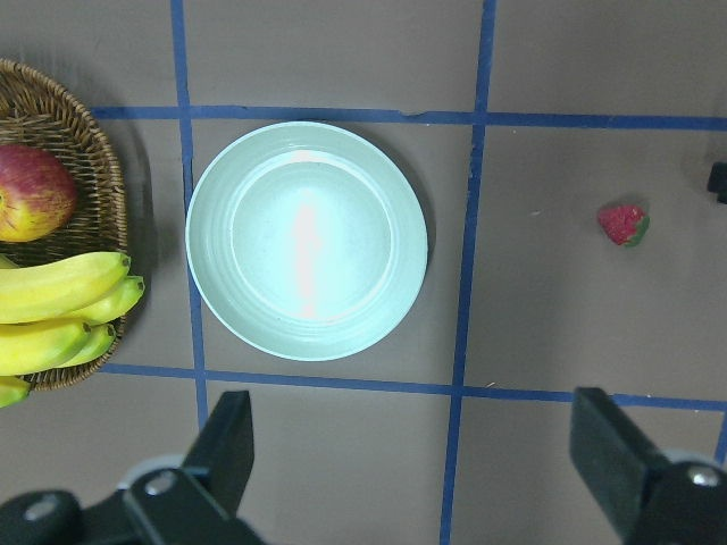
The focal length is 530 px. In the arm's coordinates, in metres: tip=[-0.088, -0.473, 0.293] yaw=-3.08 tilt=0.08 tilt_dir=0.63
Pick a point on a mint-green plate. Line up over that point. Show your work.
Mint-green plate: at (307, 233)
Spot straight below the gripper: (416, 235)
Error right in the image ~ -0.091 m
Error up in the image ~ 0.000 m
Image right, in the arm's axes = (cos(yaw), sin(yaw)) = (cos(-3.08), sin(-3.08)) = (-0.998, -0.062)
Image up, in the arm's axes = (-sin(yaw), cos(yaw)) = (0.062, -0.998)
Move = error right * image right + error up * image up = -0.091 * (-0.998, -0.062) + 0.000 * (0.062, -0.998) = (0.091, 0.006) m
Goal = tip + move = (-0.088, -0.473) + (0.091, 0.006) = (0.003, -0.467) m
Length of the move = sqrt(0.091**2 + 0.006**2) = 0.091 m
Lined up to begin with (within 0.02 m)? 0.091 >= 0.02, so no
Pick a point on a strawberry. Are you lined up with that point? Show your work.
Strawberry: at (625, 221)
Spot straight below the gripper: (416, 235)
Error right in the image ~ 0.158 m
Error up in the image ~ 0.010 m
Image right, in the arm's axes = (cos(yaw), sin(yaw)) = (cos(-3.08), sin(-3.08)) = (-0.998, -0.062)
Image up, in the arm's axes = (-sin(yaw), cos(yaw)) = (0.062, -0.998)
Move = error right * image right + error up * image up = 0.158 * (-0.998, -0.062) + 0.010 * (0.062, -0.998) = (-0.157, -0.020) m
Goal = tip + move = (-0.088, -0.473) + (-0.157, -0.020) = (-0.245, -0.493) m
Length of the move = sqrt((-0.157)**2 + (-0.020)**2) = 0.158 m
Lined up (within 0.02 m)? 0.158 >= 0.02, so no
